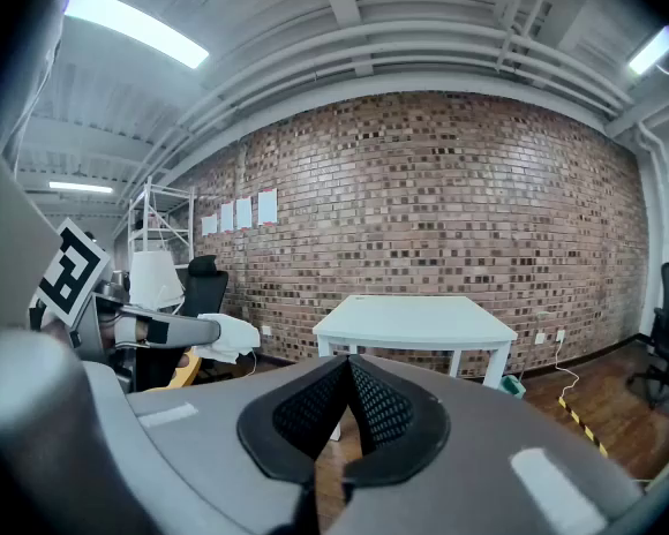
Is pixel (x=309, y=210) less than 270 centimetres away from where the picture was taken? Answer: Yes
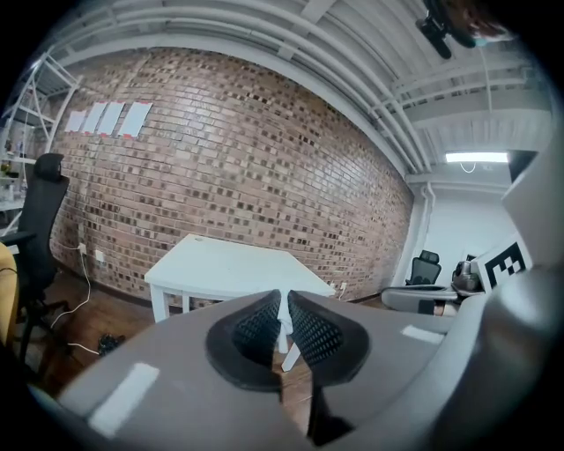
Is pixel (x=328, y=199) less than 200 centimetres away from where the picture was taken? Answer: Yes
